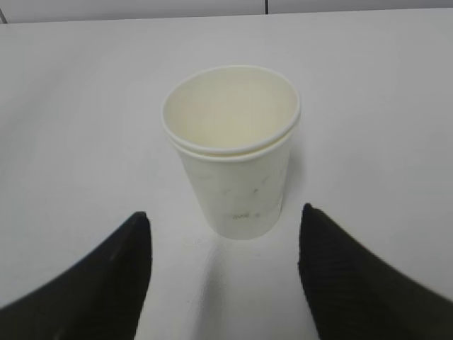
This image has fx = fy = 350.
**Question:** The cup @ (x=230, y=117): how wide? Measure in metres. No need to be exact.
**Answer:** 0.06 meters

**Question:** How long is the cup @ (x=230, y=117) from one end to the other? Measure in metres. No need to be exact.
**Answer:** 0.10 meters

